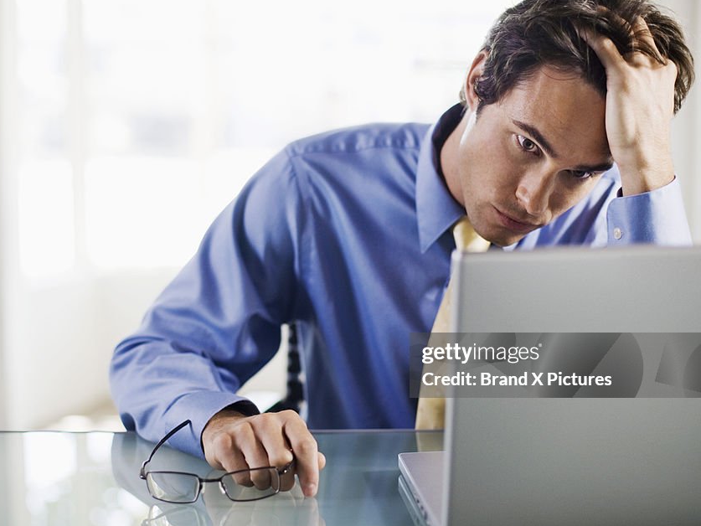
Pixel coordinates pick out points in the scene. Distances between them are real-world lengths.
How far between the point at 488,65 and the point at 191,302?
0.70m

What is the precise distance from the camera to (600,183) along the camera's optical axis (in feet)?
4.96

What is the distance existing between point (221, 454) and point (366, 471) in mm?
179

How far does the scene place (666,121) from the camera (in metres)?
1.26

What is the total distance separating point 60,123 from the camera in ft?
12.4

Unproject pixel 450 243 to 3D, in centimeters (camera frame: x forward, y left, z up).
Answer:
(145, -20, 4)

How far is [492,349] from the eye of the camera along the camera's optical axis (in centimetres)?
59

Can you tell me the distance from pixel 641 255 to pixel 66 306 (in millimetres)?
3591

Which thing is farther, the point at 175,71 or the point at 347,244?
the point at 175,71

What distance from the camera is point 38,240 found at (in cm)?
348

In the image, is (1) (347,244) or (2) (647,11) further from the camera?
(1) (347,244)

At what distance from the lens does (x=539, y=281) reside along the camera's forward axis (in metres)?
0.59

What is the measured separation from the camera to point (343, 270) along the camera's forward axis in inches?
59.3

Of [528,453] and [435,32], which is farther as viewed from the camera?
[435,32]

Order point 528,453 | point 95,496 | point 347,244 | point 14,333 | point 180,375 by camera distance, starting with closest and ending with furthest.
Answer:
point 528,453
point 95,496
point 180,375
point 347,244
point 14,333

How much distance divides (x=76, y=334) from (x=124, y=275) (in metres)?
0.47

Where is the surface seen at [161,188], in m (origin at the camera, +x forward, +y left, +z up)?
(4.23, 1.11, 0.44)

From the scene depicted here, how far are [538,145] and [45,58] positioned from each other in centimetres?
308

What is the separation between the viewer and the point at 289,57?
421cm

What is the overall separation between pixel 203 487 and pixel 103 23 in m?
3.74

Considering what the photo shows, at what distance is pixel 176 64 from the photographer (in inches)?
164

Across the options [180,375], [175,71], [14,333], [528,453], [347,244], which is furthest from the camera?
[175,71]

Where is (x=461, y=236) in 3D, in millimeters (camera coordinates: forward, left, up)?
(1427, -216, 51)
